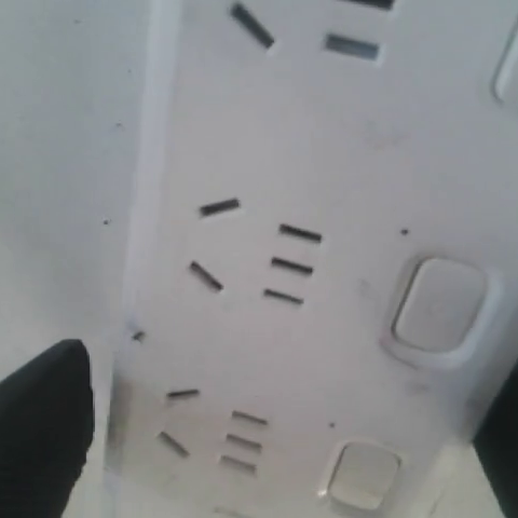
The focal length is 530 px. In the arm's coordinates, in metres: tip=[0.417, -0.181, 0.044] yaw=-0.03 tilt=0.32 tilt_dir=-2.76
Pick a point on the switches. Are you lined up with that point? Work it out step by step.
Switches: at (439, 305)
Spot straight below the gripper: (279, 376)
Offset right in the picture ≈ 0.030 m
Offset up in the picture ≈ 0.034 m
Picture right, in the arm's axes = (cos(yaw), sin(yaw)) = (cos(-0.03), sin(-0.03)) = (1.000, -0.030)
Picture up, in the arm's axes = (-sin(yaw), cos(yaw)) = (0.030, 1.000)
Move = offset right × picture right + offset up × picture up = 0.030 × (1.000, -0.030) + 0.034 × (0.030, 1.000) = (0.031, 0.033) m
Goal = tip + move = (0.417, -0.181) + (0.031, 0.033) = (0.448, -0.148) m
Distance to move = √(0.031² + 0.033²) = 0.045 m
Lined up (within 0.02 m)? 0.045 ≥ 0.02, so no
